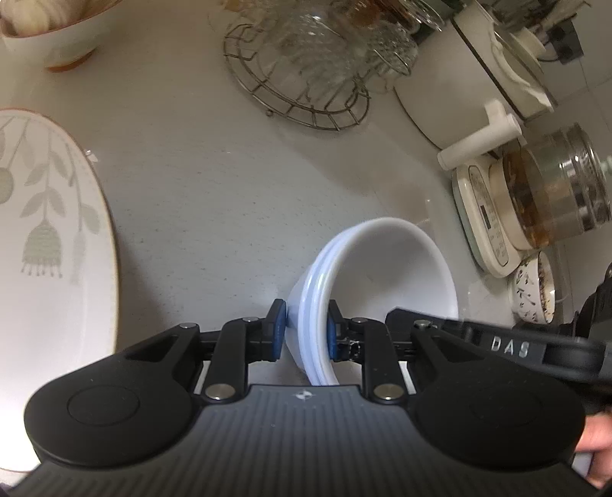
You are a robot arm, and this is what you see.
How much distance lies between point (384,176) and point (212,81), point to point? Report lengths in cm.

18.5 centimetres

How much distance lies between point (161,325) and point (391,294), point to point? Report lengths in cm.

15.6 centimetres

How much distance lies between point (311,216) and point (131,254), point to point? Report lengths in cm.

13.2 centimetres

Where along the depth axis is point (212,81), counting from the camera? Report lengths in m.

0.204 metres

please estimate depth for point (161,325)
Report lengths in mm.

147 millimetres

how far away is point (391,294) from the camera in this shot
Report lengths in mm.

200 millimetres

